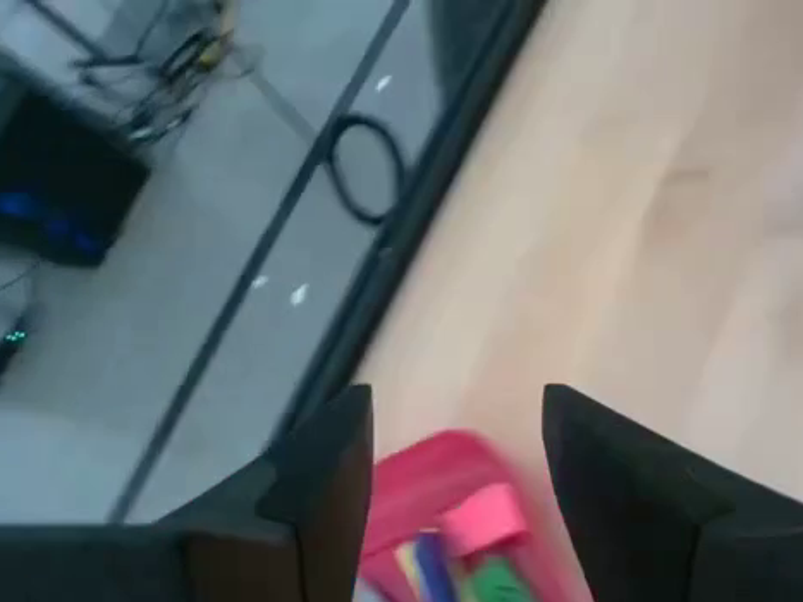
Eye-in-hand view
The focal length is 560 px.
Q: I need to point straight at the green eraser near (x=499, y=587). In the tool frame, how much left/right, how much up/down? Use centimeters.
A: 2.6 cm right, 12.5 cm down
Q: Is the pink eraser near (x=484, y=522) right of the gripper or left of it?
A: right
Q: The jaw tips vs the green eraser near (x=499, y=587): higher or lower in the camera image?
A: higher
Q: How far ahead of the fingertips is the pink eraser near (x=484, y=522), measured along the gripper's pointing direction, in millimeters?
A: ~89 mm
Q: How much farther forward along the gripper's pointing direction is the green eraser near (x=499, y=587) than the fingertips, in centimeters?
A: ~7.7 cm
